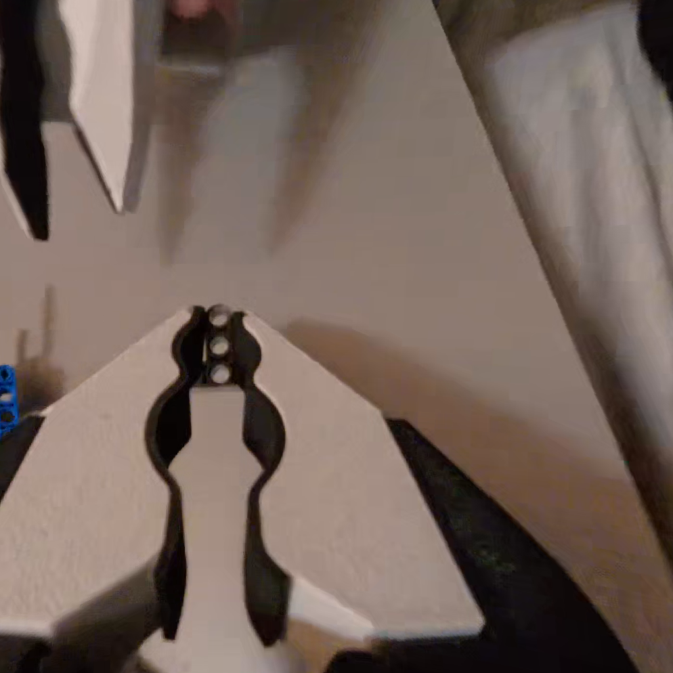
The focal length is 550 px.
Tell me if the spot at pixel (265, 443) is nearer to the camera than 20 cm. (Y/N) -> Y.
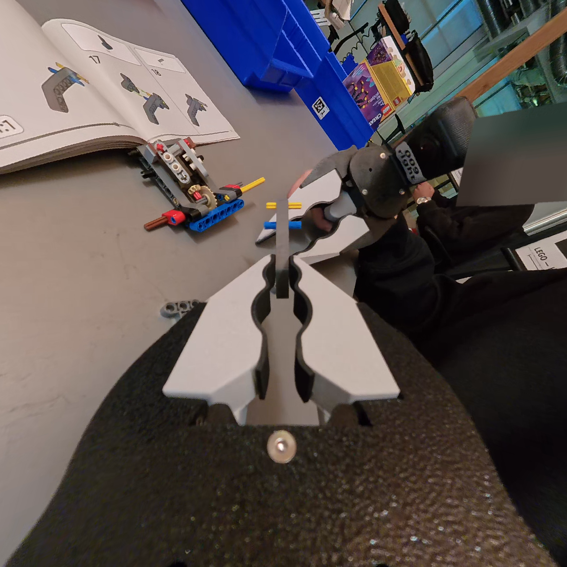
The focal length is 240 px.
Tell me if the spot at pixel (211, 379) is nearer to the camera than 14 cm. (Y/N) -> Y.
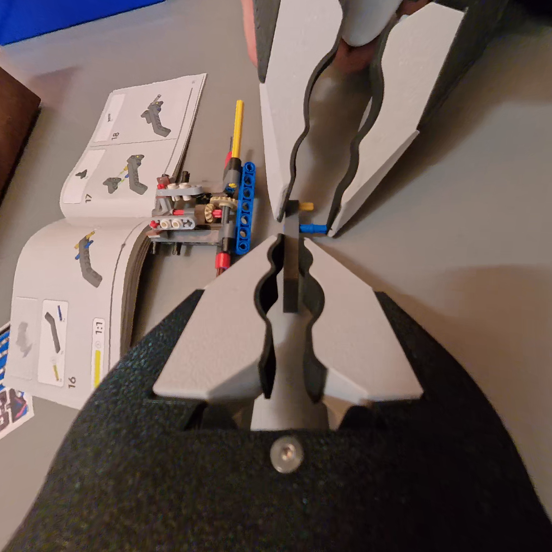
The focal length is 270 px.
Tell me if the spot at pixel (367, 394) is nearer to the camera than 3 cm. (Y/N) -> N.
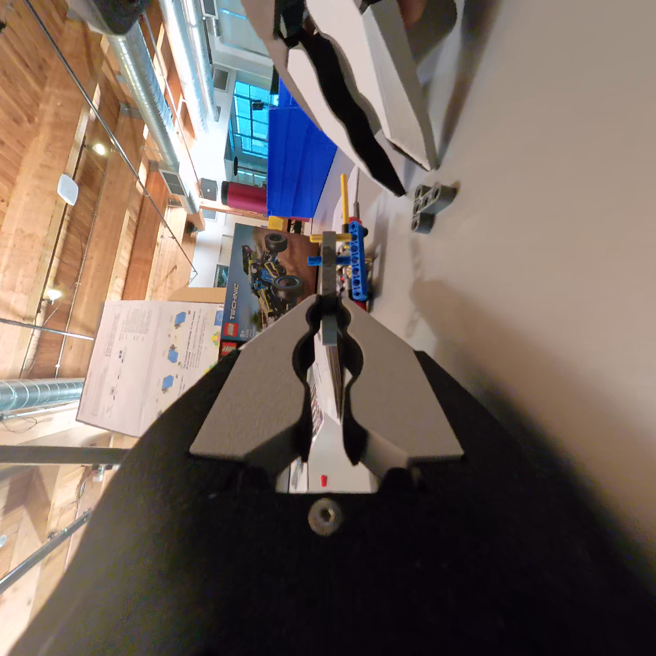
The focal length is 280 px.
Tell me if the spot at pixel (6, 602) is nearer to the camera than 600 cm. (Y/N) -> Y.
